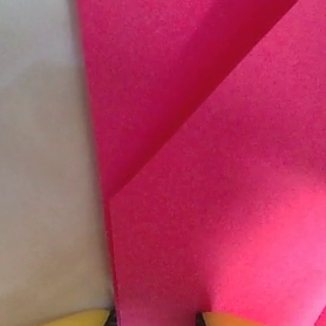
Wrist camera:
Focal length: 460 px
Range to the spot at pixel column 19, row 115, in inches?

2.6in

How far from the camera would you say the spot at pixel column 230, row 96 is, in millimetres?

74mm

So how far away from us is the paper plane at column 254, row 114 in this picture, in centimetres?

7.6cm

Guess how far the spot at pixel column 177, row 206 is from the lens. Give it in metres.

0.080m

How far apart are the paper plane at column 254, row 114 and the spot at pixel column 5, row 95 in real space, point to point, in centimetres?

3.9cm

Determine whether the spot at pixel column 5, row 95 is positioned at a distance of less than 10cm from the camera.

yes

